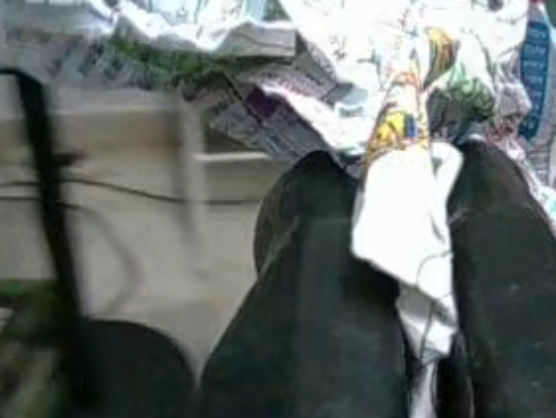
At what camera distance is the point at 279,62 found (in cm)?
8.8

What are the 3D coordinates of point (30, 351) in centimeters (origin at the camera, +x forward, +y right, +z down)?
(101.8, -29.8, 17.0)

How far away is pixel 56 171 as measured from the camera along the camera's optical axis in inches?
35.67

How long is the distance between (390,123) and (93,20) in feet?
0.107

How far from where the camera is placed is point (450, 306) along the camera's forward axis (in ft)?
0.210

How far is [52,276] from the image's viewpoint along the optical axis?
3.189 ft

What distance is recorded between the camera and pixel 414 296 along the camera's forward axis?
0.064 metres

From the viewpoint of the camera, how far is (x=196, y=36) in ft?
0.277

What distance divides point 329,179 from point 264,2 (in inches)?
0.85

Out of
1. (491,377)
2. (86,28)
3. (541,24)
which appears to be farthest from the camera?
(541,24)

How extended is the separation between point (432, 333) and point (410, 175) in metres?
0.014

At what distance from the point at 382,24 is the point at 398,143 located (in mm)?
23

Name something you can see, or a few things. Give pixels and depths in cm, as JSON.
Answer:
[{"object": "crumpled printed paper wad", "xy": [295, 10], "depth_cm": 8.6}]

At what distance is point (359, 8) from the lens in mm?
93

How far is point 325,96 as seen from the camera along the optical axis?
0.086m

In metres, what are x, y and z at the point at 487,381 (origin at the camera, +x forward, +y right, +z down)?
(0.059, 0.015, 0.013)

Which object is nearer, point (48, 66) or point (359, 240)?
point (359, 240)

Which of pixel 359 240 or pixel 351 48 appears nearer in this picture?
pixel 359 240
